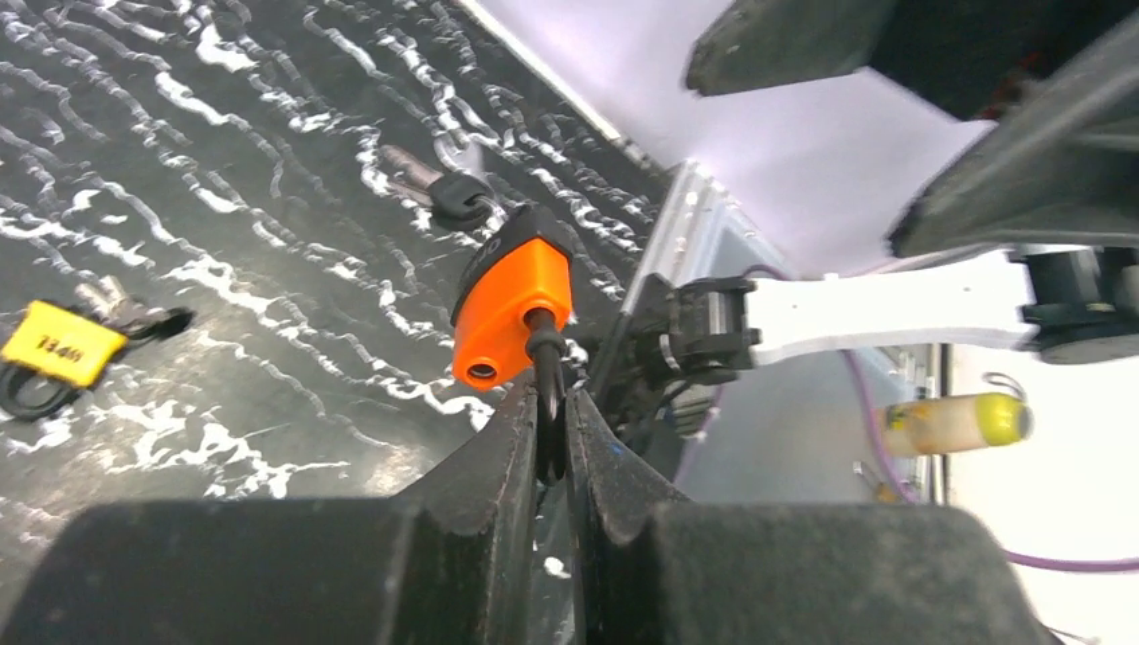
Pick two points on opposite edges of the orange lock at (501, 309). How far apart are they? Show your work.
Physical size ≈ 5.1 cm
Endpoints: (453, 365), (566, 237)
Apparent size = √((566 - 453)² + (365 - 237)²) = 171 px
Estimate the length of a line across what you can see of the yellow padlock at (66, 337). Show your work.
Physical size ≈ 3.7 cm
Endpoints: (51, 376), (75, 315)
Apparent size = √((75 - 51)² + (376 - 315)²) = 66 px
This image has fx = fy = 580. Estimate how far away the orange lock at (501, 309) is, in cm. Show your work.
Distance = focal length × physical size / apparent size = 580 × 5.1 / 171 = 17.3 cm
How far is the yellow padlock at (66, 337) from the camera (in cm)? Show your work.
Distance = focal length × physical size / apparent size = 580 × 3.7 / 66 = 32.5 cm
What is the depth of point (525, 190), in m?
0.590
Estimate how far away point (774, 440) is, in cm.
69.8
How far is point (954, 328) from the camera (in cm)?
42.3
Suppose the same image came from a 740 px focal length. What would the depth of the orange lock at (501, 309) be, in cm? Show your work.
Distance = focal length × physical size / apparent size = 740 × 5.1 / 171 = 22.1 cm
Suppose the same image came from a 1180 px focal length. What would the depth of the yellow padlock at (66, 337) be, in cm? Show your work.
Distance = focal length × physical size / apparent size = 1180 × 3.7 / 66 = 66.2 cm
